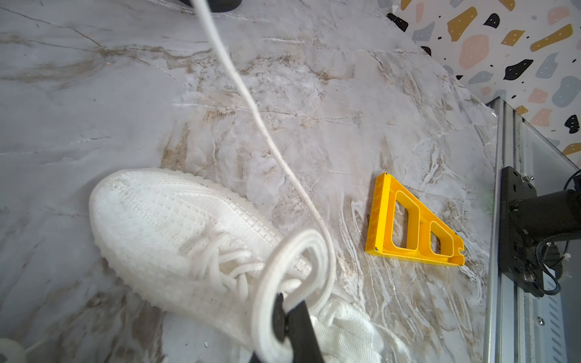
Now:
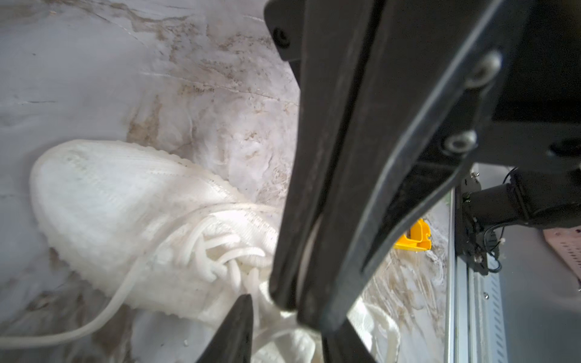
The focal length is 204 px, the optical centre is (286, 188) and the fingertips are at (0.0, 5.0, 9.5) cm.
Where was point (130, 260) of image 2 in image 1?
[158, 271]
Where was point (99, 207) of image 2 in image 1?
[137, 225]
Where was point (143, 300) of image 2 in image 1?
[169, 305]
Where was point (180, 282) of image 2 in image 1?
[198, 292]
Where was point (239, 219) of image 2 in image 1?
[252, 234]
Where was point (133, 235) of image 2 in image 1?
[163, 249]
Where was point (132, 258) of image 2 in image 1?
[160, 270]
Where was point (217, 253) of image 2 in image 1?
[231, 266]
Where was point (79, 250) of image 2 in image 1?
[121, 261]
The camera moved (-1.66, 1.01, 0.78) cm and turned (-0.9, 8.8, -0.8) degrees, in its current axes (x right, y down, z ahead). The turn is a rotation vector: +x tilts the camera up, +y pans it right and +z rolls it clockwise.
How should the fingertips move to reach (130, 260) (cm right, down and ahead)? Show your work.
Same point in image 1: (158, 271)
Lens distortion: small
Without the rotation = (158, 271) rotated by (0.9, -8.8, 0.8) degrees = (109, 275)
Parallax in x = 109 − 130 = -21 px
Pixels from centre = 109 − 286 = -177 px
Depth = (focal length × move right − pixels from centre × move ahead) / parallax = (204 × (-1.66) − (-177) × 0.78) / (-21) = (-338.64 − (-138.06)) / (-21) = -200.58 / (-21) = 9.6 cm
Right of the camera ≈ -7.3 cm
Down from the camera ≈ 3.1 cm
Offset = (right, down, depth) − fingertips = (-7.3, 3.1, 9.6) − (0.0, 5.0, 9.5) = (-7.3, -1.9, 0.1) cm
Between the fingers? no
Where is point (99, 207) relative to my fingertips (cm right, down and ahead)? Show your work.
Same point in image 1: (137, 225)
Lens distortion: small
Without the rotation = (137, 225) rotated by (0.9, -8.8, 0.8) degrees = (82, 224)
Parallax in x = 82 − 99 = -17 px
Pixels from centre = 82 − 286 = -204 px
Depth = (focal length × move right − pixels from centre × move ahead) / parallax = (204 × (-1.66) − (-204) × 0.78) / (-17) = (-338.64 − (-159.12)) / (-17) = -179.52 / (-17) = 10.6 cm
Right of the camera = (x − centre x) × depth / focal length = (99 − 286) × 10.6 / 204 = -9.7 cm
Down from the camera = (y − centre y) × depth / focal length = (207 − 188) × 10.6 / 204 = 1.0 cm
Offset = (right, down, depth) − fingertips = (-9.7, 1.0, 10.6) − (0.0, 5.0, 9.5) = (-9.7, -4.0, 1.1) cm
Between the fingers? no
